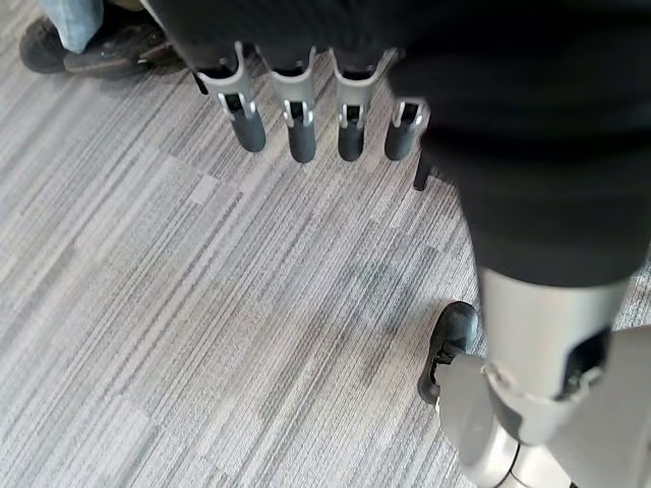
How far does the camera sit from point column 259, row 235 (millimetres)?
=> I'd say 680 mm.
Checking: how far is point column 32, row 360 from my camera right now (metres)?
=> The depth is 0.646 m.
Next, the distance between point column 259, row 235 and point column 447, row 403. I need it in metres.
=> Estimated: 0.474 m.
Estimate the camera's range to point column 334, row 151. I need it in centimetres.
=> 72.3 cm from the camera.
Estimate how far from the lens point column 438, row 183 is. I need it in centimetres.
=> The depth is 67.7 cm.
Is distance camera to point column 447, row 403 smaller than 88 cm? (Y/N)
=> Y
